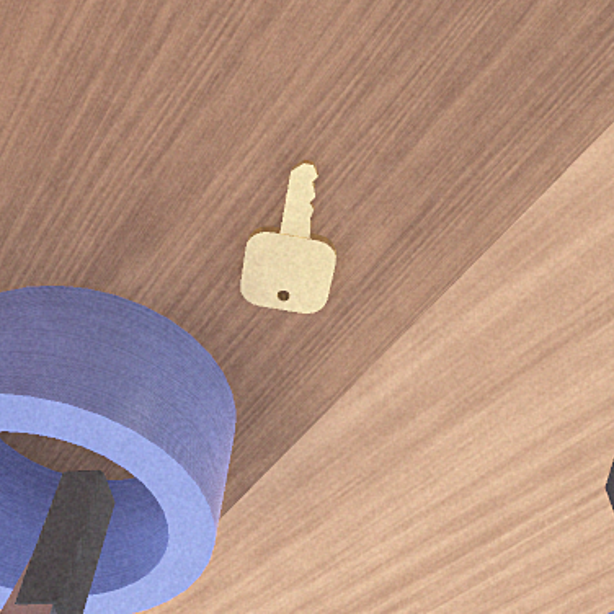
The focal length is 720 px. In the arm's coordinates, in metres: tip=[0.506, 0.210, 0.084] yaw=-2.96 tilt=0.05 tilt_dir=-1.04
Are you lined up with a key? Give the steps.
Key: at (289, 253)
Spot straight below the gripper: (356, 242)
Offset right in the image ≈ -0.019 m
Offset up in the image ≈ -0.001 m
Image right, in the arm's axes = (cos(yaw), sin(yaw)) = (cos(-2.96), sin(-2.96)) = (-0.984, -0.181)
Image up, in the arm's axes = (-sin(yaw), cos(yaw)) = (0.181, -0.984)
Move = offset right × image right + offset up × image up = -0.019 × (-0.984, -0.181) + (-0.001) × (0.181, -0.984) = (0.019, 0.004) m
New position = tip + move = (0.506, 0.210) + (0.019, 0.004) = (0.525, 0.214) m
Distance to move = √(0.019² + 0.004²) = 0.019 m
Lined up (within 0.02 m)? 0.019 < 0.02, so yes
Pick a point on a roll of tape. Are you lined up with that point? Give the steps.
Roll of tape: at (95, 400)
Spot straight below the gripper: (356, 242)
Offset right in the image ≈ -0.069 m
Offset up in the image ≈ -0.020 m
Image right, in the arm's axes = (cos(yaw), sin(yaw)) = (cos(-2.96), sin(-2.96)) = (-0.984, -0.181)
Image up, in the arm's axes = (-sin(yaw), cos(yaw)) = (0.181, -0.984)
Move = offset right × image right + offset up × image up = -0.069 × (-0.984, -0.181) + (-0.020) × (0.181, -0.984) = (0.064, 0.032) m
New position = tip + move = (0.506, 0.210) + (0.064, 0.032) = (0.570, 0.242) m
Distance to move = √(0.064² + 0.032²) = 0.072 m
Lined up (within 0.02 m)? 0.072 ≥ 0.02, so no
